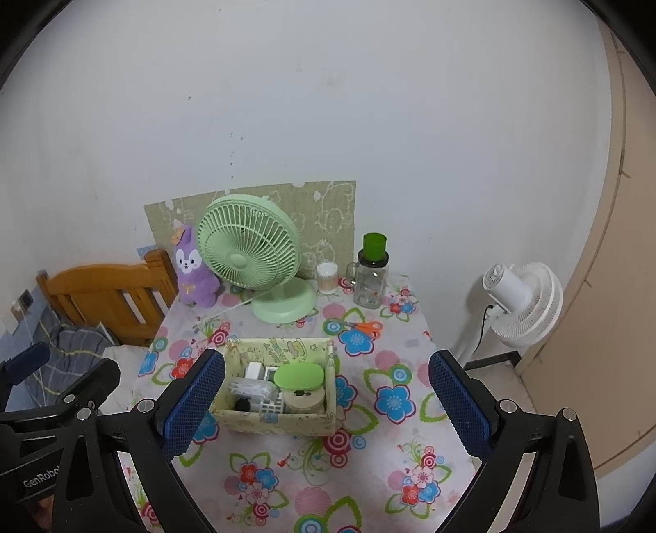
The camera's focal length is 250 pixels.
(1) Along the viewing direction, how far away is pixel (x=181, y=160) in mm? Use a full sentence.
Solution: The distance from the camera to pixel (x=181, y=160) comes out to 505 millimeters.
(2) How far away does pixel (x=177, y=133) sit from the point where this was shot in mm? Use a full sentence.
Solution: Pixel (x=177, y=133) is at a depth of 460 millimeters.
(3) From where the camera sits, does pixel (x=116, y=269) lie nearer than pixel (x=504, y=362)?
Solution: Yes.
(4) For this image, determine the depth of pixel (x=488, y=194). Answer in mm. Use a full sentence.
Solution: The camera sees pixel (x=488, y=194) at a depth of 595 millimeters.
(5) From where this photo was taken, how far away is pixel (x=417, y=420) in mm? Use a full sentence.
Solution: The estimated depth of pixel (x=417, y=420) from the camera is 390 millimeters.
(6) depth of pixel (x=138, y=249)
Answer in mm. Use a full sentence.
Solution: The distance from the camera to pixel (x=138, y=249) comes out to 643 millimeters.
